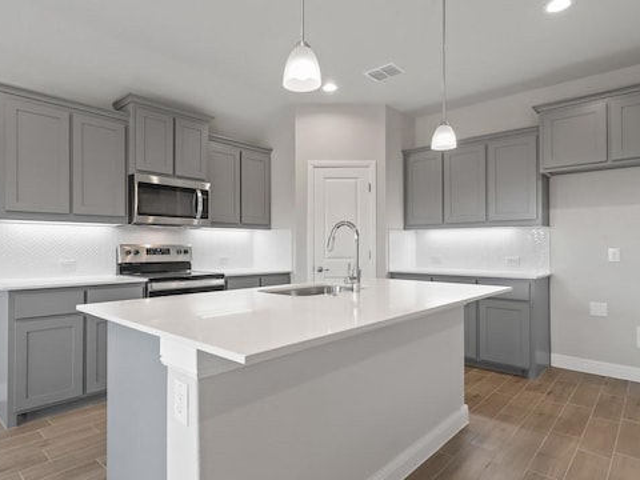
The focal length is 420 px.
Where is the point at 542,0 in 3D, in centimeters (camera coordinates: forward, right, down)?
(284, 143, -155)

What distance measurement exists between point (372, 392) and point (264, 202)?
316cm

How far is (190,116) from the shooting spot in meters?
3.91

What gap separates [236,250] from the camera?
190 inches

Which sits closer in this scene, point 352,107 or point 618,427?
point 618,427

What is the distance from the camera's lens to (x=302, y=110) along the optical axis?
4.63 meters

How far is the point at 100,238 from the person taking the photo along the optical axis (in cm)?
361

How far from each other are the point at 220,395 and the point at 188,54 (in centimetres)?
297

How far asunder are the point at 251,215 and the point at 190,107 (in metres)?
1.30

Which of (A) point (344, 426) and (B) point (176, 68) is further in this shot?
(B) point (176, 68)

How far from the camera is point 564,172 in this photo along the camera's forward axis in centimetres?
401

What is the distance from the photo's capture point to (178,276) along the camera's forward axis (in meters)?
3.55

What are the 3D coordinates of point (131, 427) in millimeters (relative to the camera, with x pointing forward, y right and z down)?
(1654, -770, 762)

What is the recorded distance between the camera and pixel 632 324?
388 centimetres

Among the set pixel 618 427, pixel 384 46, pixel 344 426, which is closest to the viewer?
pixel 344 426

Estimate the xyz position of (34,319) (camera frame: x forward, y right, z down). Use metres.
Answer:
(2.72, -1.95, 0.54)

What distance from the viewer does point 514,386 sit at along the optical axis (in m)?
3.66

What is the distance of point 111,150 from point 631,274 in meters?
4.61

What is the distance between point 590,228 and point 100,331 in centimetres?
433

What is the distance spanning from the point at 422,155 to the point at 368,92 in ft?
3.21

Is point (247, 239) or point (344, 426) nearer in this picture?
point (344, 426)

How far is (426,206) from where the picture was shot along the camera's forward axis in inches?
190

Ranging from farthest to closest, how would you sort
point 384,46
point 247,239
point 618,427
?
point 247,239
point 384,46
point 618,427
